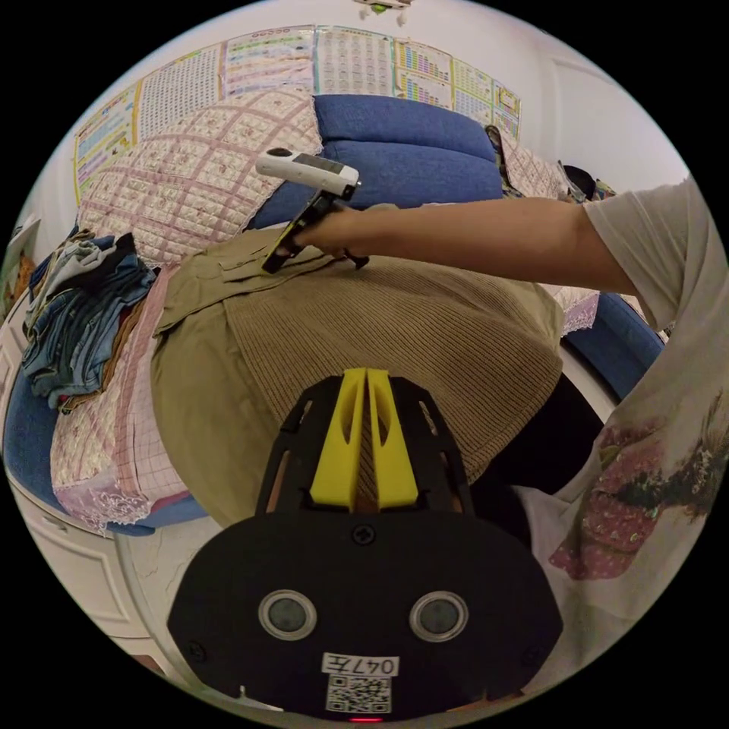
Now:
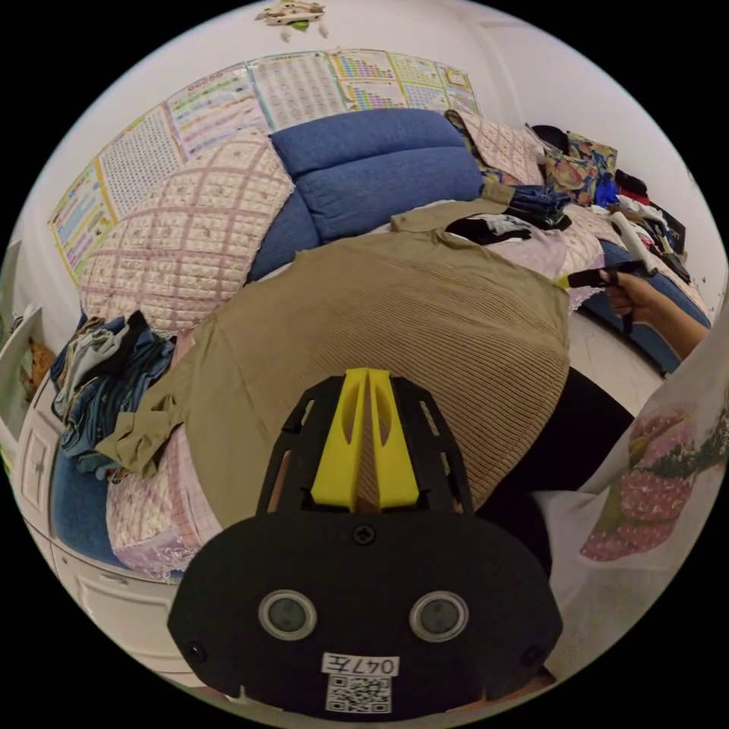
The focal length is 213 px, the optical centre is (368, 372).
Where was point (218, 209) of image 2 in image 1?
[241, 149]
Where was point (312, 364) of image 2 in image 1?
[304, 310]
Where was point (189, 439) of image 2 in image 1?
[149, 368]
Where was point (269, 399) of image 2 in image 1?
[249, 335]
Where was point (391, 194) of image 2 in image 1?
[414, 182]
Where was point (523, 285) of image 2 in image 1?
[524, 293]
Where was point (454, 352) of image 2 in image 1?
[455, 328]
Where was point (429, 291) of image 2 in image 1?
[435, 272]
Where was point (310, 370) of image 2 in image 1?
[302, 315]
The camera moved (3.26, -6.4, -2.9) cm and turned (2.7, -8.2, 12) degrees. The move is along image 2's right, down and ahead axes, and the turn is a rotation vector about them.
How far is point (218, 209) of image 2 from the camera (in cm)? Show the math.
Same point in image 1: (241, 149)
Lens distortion: too large to triangulate
Estimated depth ≈ 65.3 cm
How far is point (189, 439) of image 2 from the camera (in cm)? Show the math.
Same point in image 1: (149, 368)
Lens distortion: too large to triangulate
Estimated depth ≈ 40.0 cm
